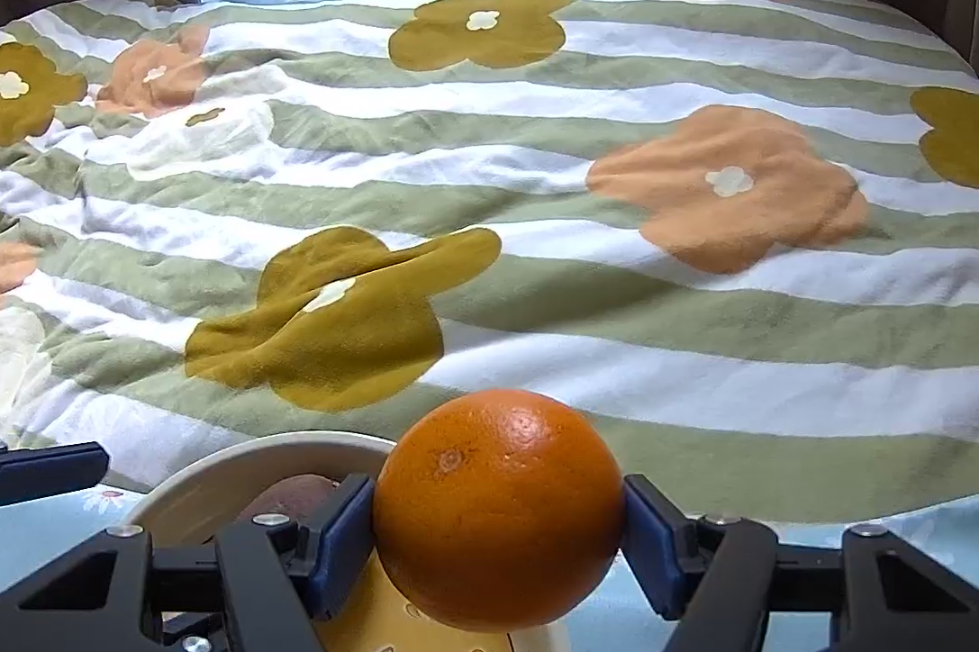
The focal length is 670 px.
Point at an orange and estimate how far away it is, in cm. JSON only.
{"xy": [501, 496], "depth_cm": 11.5}
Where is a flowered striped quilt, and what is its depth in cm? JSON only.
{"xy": [751, 223], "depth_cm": 58.5}
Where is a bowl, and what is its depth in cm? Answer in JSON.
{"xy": [381, 630], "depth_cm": 22.8}
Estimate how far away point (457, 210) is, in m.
0.665
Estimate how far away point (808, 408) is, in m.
0.465
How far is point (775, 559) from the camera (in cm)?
8.4
